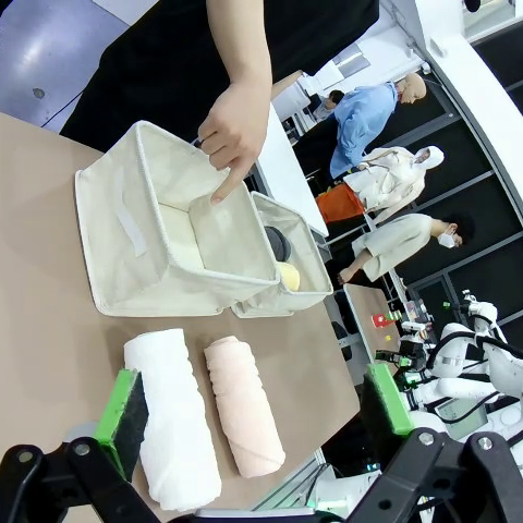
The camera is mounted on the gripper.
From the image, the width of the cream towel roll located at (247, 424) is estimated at 7.4 cm.
